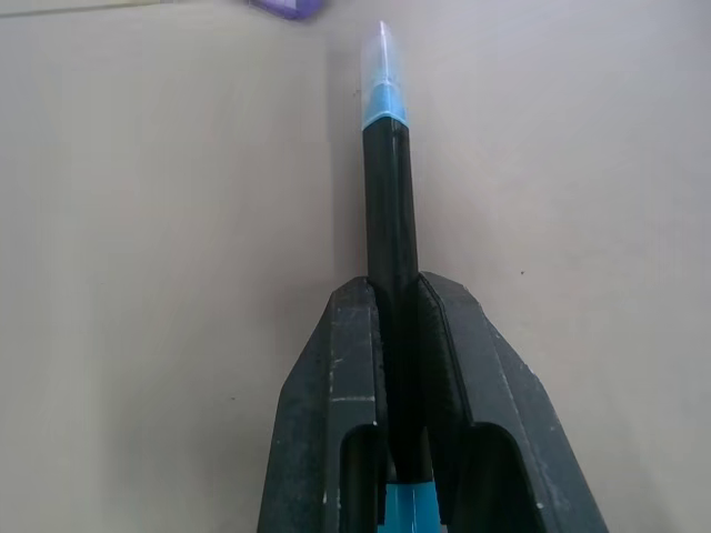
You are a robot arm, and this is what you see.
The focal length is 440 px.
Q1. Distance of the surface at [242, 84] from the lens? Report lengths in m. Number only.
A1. 0.122

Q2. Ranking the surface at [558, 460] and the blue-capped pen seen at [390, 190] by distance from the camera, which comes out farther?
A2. blue-capped pen seen at [390, 190]

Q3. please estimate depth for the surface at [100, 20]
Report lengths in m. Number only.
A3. 0.131

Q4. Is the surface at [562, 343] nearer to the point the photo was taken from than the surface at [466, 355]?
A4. no

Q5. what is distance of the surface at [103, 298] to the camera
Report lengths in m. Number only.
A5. 0.100

